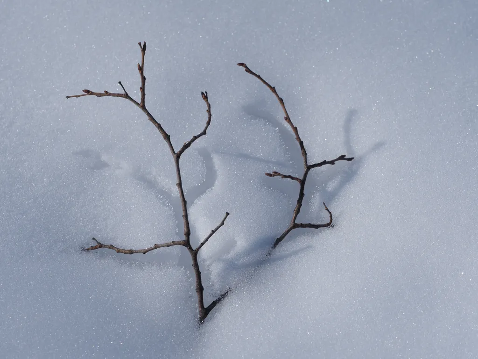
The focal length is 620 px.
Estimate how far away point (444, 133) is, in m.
0.518
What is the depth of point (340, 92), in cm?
52.9
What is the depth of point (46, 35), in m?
0.534
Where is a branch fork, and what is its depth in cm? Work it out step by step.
Pixel: (179, 185)
Edges: (139, 44), (202, 321)
Span in pixels = sqrt((202 - 139)^2 + (321 - 44)^2) = 284 px
Physical span ≈ 22.0 cm
Depth = focal length * physical span / span in pixels = 620 * 22.0 / 284 = 48.0 cm
